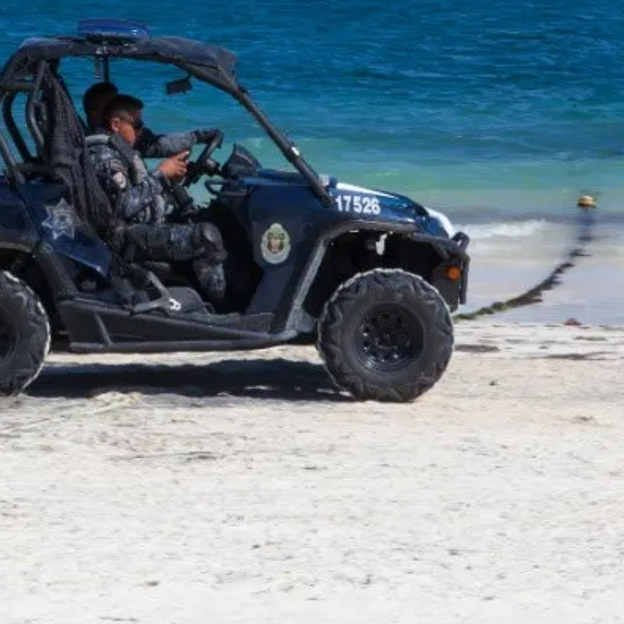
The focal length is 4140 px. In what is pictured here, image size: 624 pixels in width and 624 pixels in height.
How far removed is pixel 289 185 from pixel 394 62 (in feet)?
176

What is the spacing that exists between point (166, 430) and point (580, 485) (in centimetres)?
253

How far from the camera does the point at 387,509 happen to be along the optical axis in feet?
48.4

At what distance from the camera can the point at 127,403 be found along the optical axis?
18537 mm

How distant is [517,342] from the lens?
23.0 m

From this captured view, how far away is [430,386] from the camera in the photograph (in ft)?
61.3

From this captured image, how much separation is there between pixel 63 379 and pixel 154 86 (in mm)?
37491

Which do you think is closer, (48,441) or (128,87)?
(48,441)

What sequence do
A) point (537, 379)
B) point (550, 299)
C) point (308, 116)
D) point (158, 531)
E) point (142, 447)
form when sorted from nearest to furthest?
point (158, 531)
point (142, 447)
point (537, 379)
point (550, 299)
point (308, 116)

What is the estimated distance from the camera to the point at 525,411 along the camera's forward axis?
1853cm

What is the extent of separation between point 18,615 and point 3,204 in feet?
21.4

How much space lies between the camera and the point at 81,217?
1850 cm

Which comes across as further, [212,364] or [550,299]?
[550,299]

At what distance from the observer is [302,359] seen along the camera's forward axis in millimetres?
21115

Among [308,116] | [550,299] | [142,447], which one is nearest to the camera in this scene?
[142,447]

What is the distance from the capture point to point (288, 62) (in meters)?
71.3

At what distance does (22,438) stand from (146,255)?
165 cm

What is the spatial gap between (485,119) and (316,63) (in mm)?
15858

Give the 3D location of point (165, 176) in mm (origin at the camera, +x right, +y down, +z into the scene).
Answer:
(-653, -604, 18394)

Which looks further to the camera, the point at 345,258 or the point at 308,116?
the point at 308,116

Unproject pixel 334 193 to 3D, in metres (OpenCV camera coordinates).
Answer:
(0.10, -0.53, 18.58)

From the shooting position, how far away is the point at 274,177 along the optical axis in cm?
1891

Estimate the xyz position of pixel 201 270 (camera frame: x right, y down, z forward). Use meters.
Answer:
(-0.50, -0.18, 18.58)
